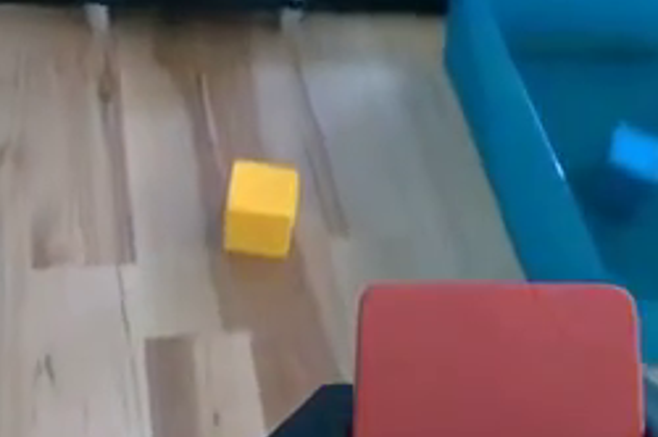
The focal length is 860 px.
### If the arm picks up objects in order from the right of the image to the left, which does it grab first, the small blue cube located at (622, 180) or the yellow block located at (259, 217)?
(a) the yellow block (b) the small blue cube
(b) the small blue cube

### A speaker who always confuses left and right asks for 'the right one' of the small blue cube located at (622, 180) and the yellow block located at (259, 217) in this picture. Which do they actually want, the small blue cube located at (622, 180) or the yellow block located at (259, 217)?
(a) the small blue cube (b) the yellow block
(b) the yellow block

